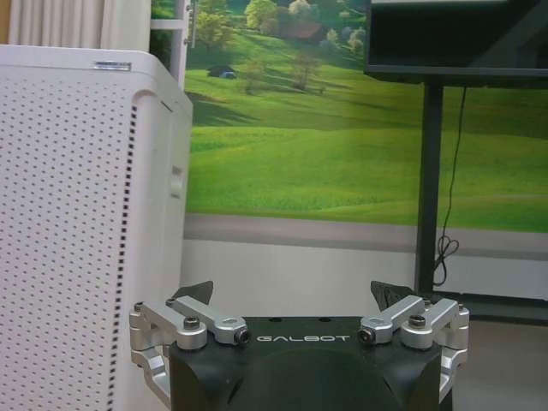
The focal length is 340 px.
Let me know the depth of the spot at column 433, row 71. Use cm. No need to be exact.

82 centimeters

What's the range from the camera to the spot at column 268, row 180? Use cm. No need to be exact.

107 centimeters

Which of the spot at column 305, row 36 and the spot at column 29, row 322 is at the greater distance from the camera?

the spot at column 305, row 36

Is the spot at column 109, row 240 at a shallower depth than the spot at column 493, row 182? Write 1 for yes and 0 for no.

1

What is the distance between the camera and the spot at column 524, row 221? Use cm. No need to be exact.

103 centimeters

